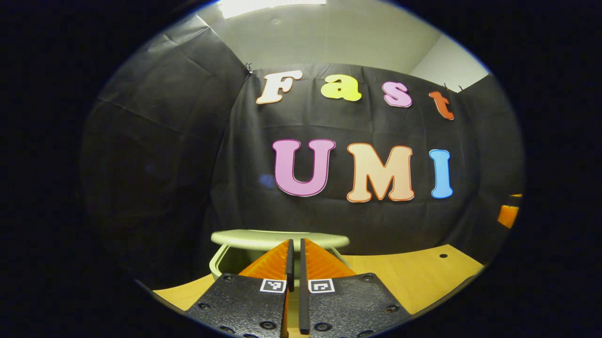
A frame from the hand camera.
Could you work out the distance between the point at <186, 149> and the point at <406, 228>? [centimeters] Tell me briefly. Roughly 109.8 centimeters in a straight line.
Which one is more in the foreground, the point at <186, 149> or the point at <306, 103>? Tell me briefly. Closer: the point at <186, 149>
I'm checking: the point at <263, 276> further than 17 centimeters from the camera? no
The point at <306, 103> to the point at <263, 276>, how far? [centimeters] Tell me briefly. Straight line: 81.8 centimeters.
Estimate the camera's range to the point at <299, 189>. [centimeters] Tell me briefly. Roughly 70.1 centimeters.
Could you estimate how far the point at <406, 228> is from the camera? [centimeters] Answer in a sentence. I'd say 55.4 centimeters.
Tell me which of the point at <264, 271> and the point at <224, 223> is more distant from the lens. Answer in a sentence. The point at <224, 223> lies farther out.
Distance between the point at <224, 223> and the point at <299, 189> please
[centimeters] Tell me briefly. Somewhere around 52.2 centimeters.
